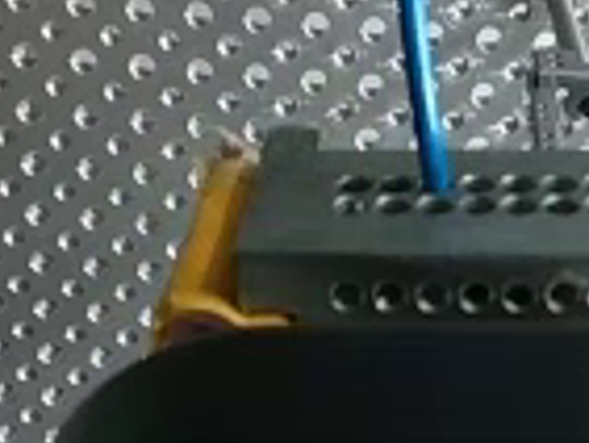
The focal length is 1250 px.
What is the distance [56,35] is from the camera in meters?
0.453

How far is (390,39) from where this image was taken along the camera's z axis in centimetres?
43.6

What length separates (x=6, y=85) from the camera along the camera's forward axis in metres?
0.461

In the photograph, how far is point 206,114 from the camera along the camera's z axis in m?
0.457

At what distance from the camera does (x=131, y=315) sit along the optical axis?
496mm

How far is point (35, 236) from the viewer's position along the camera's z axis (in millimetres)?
485

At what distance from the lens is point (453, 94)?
1.454ft
